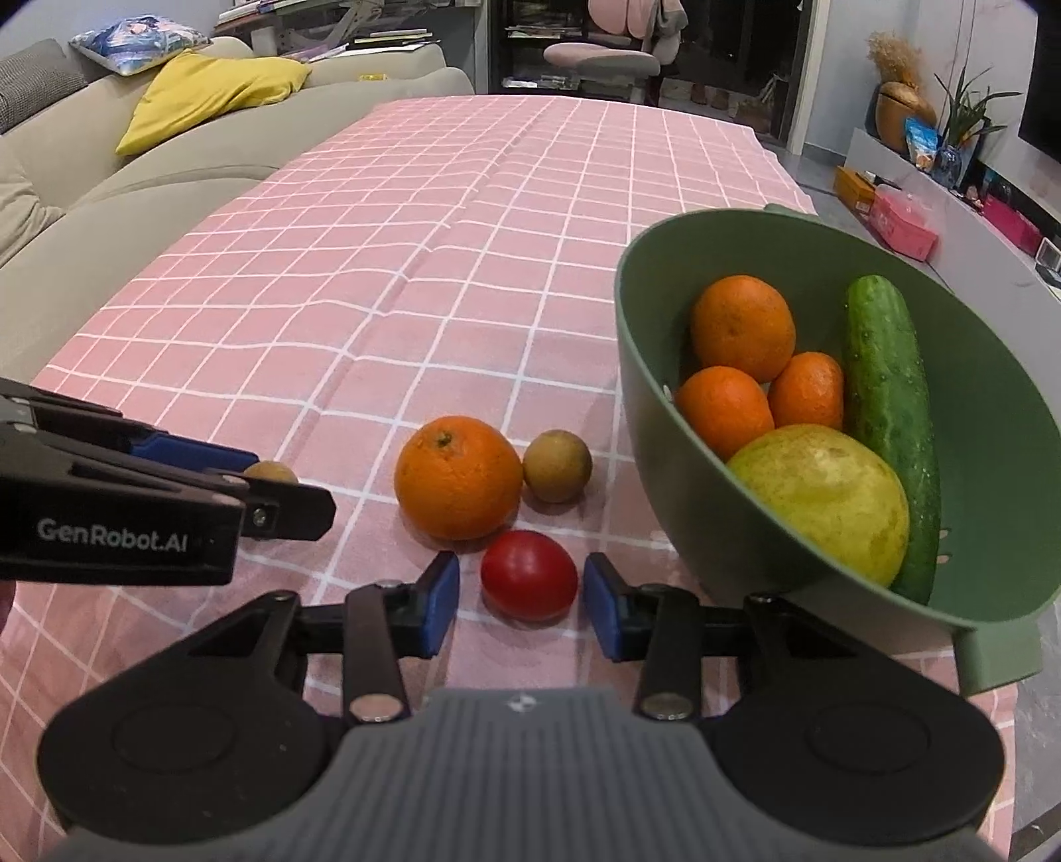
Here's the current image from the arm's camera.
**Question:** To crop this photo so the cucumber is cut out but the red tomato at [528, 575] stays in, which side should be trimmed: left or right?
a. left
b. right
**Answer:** b

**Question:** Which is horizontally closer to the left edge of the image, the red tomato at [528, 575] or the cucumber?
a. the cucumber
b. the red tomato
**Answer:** b

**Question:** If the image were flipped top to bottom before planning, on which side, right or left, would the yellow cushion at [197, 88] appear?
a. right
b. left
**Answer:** b

